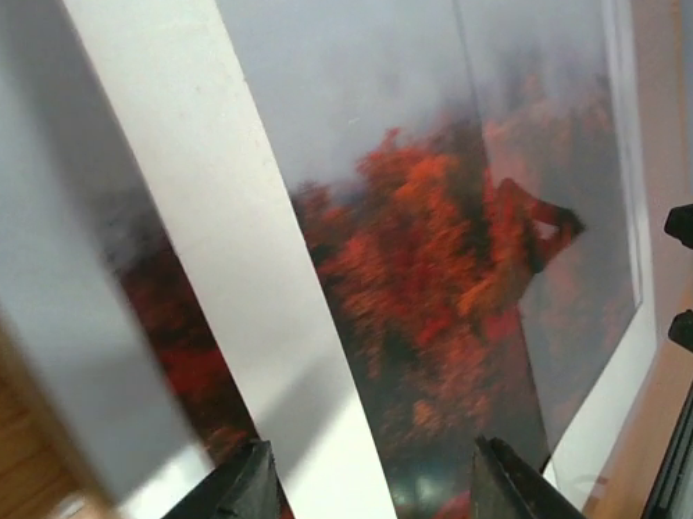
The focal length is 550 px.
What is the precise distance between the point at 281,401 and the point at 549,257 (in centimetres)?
14.9

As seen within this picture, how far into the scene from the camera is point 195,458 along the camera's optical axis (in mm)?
105

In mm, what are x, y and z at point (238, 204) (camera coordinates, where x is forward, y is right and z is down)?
(110, -22, -11)

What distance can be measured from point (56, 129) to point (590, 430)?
0.275 metres

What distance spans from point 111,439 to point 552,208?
7.45 inches

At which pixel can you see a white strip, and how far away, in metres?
(232, 218), 0.109 metres

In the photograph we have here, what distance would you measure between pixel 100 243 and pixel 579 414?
0.242 m

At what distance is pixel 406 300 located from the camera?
0.153 m

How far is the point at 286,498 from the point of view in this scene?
12.1 cm

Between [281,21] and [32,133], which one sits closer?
[32,133]

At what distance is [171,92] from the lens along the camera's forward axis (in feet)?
0.324

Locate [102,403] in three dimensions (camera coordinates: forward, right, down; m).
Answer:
(0.093, -0.042, 0.024)

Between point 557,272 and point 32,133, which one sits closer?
point 32,133

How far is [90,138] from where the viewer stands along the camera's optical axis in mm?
90

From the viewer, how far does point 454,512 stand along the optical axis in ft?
0.577

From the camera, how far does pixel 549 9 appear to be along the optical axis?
215 mm

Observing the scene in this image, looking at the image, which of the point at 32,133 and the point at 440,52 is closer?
the point at 32,133

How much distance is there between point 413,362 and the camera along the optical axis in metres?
0.156
